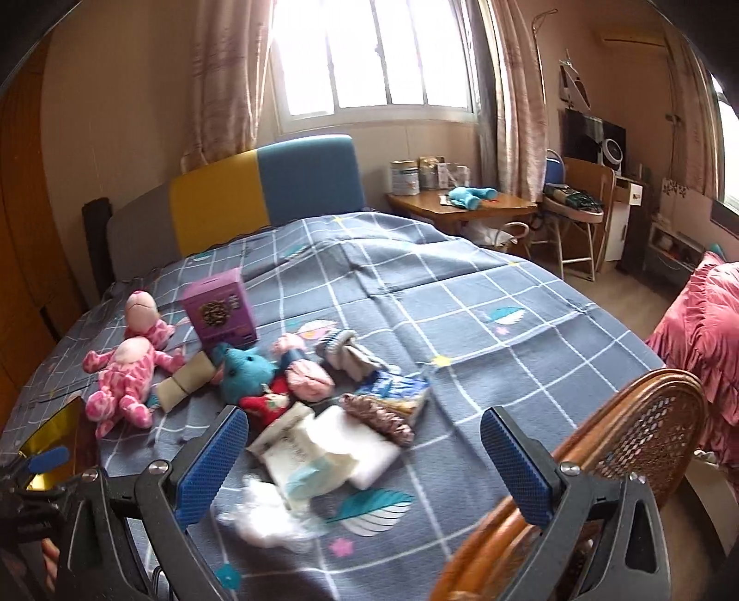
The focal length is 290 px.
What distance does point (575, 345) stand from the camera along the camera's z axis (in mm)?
352

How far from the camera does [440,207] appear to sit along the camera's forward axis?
3.152ft

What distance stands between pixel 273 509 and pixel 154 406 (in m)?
0.298

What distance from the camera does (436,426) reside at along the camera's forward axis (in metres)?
0.292

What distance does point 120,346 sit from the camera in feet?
1.105

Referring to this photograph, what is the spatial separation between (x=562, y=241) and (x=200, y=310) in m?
2.154

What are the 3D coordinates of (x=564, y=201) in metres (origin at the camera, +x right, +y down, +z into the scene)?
(1.108, -0.672, 1.169)

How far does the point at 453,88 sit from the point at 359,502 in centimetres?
184.6

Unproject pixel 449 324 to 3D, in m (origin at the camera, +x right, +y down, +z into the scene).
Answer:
(0.137, 0.002, 0.440)

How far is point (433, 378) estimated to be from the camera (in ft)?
1.121

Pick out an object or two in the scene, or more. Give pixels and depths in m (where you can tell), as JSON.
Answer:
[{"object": "beige roll", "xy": [183, 377], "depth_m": 0.359}, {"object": "white pack", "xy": [314, 444], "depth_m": 0.242}, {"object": "pink bed", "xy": [702, 342]}, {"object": "desk", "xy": [455, 213], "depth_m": 0.892}, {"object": "crumpled plastic bag", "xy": [266, 509], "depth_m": 0.184}, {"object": "pink plush doll", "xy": [127, 379], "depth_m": 0.312}]

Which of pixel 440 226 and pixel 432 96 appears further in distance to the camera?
pixel 432 96

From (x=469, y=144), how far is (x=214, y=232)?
137.5 cm

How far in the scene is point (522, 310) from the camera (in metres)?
0.442

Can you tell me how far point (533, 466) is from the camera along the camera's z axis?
0.213 feet

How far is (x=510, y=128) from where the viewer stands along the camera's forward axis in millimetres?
1069

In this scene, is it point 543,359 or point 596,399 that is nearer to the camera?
point 596,399

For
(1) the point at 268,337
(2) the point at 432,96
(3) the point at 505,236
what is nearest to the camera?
(1) the point at 268,337
